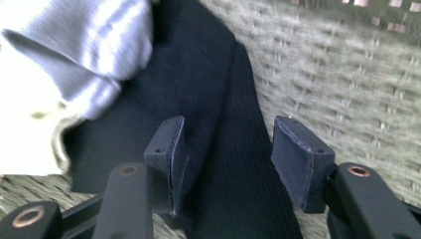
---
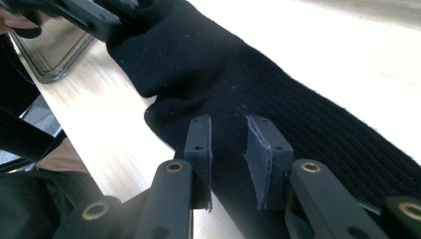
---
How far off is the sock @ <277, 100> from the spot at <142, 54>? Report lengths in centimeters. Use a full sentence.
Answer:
The Euclidean distance from the spot at <142, 54> to the sock @ <277, 100> measures 11.1 cm.
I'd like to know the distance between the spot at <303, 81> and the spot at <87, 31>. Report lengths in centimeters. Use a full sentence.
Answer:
A string stretched from the spot at <303, 81> to the spot at <87, 31> would measure 15.6 cm.
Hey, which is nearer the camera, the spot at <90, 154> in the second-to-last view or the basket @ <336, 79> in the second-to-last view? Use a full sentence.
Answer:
Of the spot at <90, 154> in the second-to-last view and the basket @ <336, 79> in the second-to-last view, the camera is closer to the basket @ <336, 79> in the second-to-last view.
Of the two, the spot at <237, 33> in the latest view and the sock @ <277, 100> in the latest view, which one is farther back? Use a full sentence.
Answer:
Checking the spot at <237, 33> in the latest view against the sock @ <277, 100> in the latest view, the farther from the camera turns out to be the spot at <237, 33> in the latest view.
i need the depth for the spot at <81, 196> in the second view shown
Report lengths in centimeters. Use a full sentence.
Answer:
The estimated depth of the spot at <81, 196> in the second view shown from the camera is 23.9 cm.
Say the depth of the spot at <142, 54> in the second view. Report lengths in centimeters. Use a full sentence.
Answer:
Judging by eye, the spot at <142, 54> in the second view is 16.2 cm from the camera.
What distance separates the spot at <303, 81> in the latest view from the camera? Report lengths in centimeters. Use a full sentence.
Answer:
The z-distance from the camera to the spot at <303, 81> in the latest view is 11.8 cm.
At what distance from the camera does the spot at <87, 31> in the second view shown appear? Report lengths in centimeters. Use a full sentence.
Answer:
The depth of the spot at <87, 31> in the second view shown is 16.1 cm.
